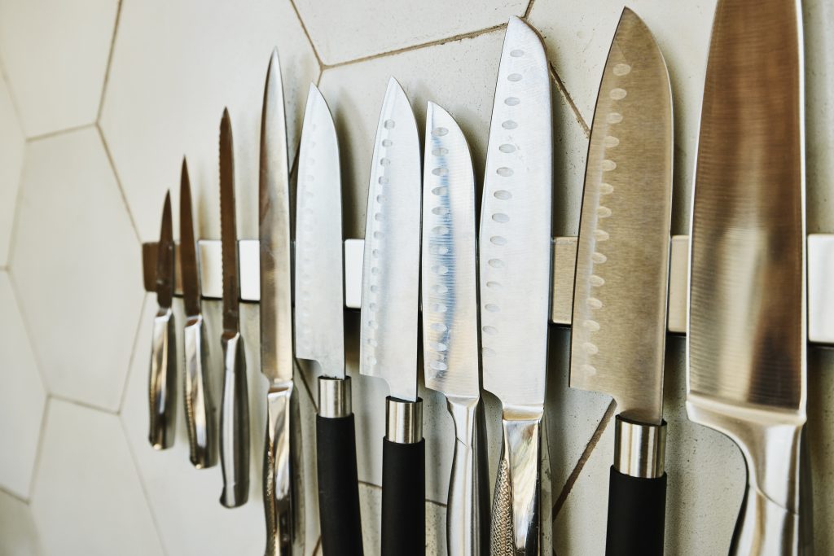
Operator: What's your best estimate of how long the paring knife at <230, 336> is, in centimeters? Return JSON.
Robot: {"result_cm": 23.1}
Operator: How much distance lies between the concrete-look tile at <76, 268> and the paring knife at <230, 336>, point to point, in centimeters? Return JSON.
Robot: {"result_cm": 22.3}
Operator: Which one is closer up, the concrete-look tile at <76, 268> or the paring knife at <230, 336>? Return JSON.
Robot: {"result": "paring knife"}
